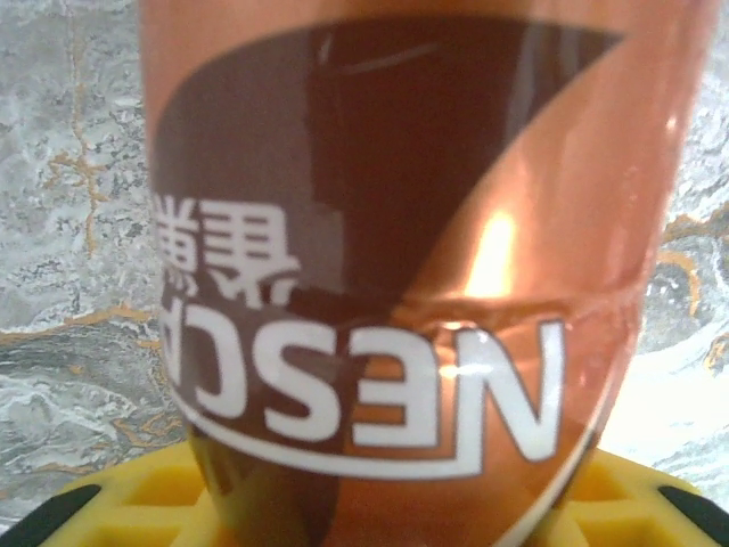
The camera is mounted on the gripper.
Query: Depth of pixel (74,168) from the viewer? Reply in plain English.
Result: Relative to the camera, pixel (74,168) sits at a depth of 88 mm.
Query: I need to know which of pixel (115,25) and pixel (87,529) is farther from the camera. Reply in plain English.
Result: From the camera's viewpoint, the farther of pixel (115,25) and pixel (87,529) is pixel (115,25).
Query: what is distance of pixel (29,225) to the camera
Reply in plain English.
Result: The range from the camera to pixel (29,225) is 89 mm.
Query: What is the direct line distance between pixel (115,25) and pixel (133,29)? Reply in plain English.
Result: The straight-line distance between pixel (115,25) and pixel (133,29) is 4 mm.
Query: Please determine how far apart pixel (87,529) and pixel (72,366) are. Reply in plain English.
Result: Pixel (87,529) and pixel (72,366) sit about 48 mm from each other.
